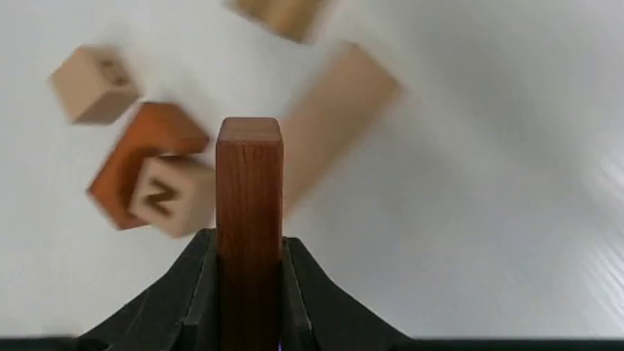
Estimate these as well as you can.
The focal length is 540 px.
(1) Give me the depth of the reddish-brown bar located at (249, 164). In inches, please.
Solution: Depth: 5 inches.
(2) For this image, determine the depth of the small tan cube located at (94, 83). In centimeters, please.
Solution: Estimated at 27 centimeters.
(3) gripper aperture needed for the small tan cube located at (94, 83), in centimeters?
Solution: It measures about 4 centimeters.
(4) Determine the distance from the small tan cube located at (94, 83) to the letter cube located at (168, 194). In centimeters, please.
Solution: The distance is about 7 centimeters.
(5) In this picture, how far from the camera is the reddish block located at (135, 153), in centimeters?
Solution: Looks like 26 centimeters.
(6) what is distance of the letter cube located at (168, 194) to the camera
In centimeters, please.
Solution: It's roughly 25 centimeters from the lens.
